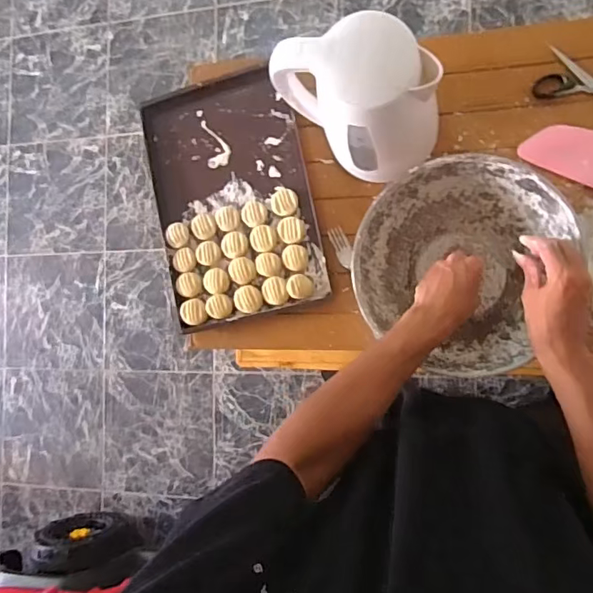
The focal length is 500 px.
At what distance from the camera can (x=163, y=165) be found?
79.4cm

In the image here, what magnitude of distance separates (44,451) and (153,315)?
1.948 ft

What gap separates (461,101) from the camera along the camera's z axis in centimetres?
69.5

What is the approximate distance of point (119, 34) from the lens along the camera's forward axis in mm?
1719

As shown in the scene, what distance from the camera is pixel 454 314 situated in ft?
1.845

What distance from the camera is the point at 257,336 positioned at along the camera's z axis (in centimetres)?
76.4

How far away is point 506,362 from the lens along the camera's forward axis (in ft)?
1.943

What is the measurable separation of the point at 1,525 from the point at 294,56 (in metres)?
1.866

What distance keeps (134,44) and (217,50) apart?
29.6cm

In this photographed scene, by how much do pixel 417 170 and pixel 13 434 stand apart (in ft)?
5.628

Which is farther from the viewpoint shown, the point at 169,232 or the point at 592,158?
the point at 169,232

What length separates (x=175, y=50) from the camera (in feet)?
5.500

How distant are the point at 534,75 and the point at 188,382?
4.194 feet

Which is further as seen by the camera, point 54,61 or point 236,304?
point 54,61

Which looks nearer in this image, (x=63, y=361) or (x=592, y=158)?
(x=592, y=158)

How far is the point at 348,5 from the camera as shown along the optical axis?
1.530m

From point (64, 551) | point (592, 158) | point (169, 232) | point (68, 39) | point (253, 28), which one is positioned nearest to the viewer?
point (592, 158)

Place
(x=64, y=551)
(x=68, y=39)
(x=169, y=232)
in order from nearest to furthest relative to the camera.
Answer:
(x=169, y=232) < (x=64, y=551) < (x=68, y=39)

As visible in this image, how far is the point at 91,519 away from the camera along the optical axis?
1.544 meters

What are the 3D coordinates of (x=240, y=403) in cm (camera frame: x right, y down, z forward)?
(-17.3, 33.3, 156.6)

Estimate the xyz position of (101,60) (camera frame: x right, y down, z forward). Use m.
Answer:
(-0.658, -0.797, 1.726)

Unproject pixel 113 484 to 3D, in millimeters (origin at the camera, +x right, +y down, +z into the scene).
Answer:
(-587, 605, 1639)

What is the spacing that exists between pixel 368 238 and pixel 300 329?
7.20 inches
